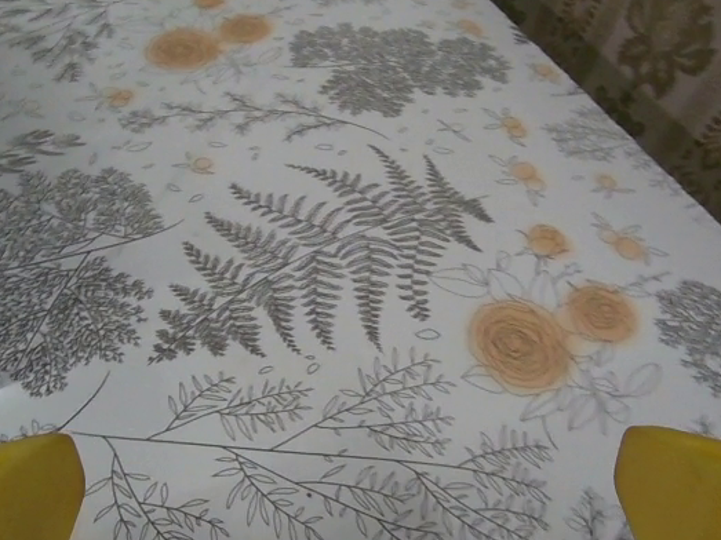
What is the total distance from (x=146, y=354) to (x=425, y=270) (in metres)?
0.114

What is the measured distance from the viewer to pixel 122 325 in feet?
0.642

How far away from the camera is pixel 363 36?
325 millimetres

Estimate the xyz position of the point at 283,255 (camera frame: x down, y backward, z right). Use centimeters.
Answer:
(-0.6, -22.3, -3.2)

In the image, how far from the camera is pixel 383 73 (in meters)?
0.306

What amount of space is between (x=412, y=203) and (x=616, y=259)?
95 millimetres

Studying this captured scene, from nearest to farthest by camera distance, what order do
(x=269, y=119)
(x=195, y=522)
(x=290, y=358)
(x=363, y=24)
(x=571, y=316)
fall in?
(x=195, y=522) < (x=290, y=358) < (x=571, y=316) < (x=269, y=119) < (x=363, y=24)

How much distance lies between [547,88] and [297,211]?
17.9cm

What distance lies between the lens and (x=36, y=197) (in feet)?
0.735

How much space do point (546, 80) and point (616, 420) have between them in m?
0.209

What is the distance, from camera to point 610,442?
194 millimetres

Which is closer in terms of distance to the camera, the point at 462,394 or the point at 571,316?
the point at 462,394

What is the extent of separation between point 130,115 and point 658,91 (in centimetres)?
31.1

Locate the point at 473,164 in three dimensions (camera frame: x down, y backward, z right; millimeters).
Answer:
(-53, -270, 56)

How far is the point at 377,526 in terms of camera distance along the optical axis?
16.8 centimetres

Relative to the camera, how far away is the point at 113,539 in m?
0.156

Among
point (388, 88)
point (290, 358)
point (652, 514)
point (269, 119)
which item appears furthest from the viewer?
point (388, 88)

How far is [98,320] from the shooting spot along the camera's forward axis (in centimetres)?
19.6

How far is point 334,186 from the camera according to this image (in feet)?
0.820

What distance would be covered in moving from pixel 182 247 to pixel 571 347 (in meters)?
0.161

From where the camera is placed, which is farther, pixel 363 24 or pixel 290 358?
pixel 363 24

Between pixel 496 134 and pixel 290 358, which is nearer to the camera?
pixel 290 358

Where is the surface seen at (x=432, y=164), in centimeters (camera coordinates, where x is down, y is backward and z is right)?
(-5.2, -26.6, 3.5)
